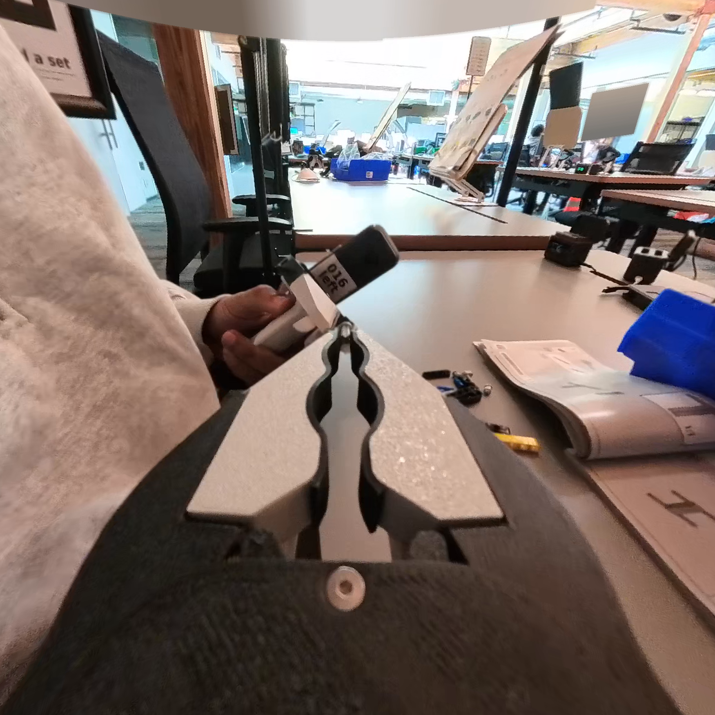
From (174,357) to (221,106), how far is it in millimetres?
2018

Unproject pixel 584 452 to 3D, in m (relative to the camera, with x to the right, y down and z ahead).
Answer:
(0.168, 0.071, 0.248)

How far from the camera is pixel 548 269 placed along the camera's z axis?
67.7 centimetres

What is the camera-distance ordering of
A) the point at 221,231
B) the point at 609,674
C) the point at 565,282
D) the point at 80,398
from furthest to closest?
the point at 221,231 → the point at 565,282 → the point at 80,398 → the point at 609,674

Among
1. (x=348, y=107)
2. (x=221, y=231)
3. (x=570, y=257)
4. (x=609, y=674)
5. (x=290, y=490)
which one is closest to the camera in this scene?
(x=609, y=674)

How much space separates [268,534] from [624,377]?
394 mm

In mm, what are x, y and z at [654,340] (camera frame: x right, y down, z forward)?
(274, -15, 313)

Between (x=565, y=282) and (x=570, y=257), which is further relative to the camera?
(x=570, y=257)

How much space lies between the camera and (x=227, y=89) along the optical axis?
1.633m

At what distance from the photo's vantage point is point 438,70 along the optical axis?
4.939 m

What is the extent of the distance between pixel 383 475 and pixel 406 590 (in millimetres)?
24

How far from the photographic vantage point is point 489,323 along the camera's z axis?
45.7 centimetres

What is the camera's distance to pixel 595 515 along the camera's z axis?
0.218 metres

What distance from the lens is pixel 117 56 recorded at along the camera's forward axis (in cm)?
78.9

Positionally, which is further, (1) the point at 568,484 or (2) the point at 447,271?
(2) the point at 447,271

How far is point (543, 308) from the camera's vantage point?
20.14 inches

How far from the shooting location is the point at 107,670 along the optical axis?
0.040m

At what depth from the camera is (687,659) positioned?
6.19 inches

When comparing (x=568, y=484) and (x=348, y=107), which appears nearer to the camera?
(x=568, y=484)

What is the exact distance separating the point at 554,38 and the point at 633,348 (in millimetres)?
1177

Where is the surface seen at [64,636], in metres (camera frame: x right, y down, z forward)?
(-0.043, 0.041, 0.046)

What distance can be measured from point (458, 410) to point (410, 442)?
19 mm

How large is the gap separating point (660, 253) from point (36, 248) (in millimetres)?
866
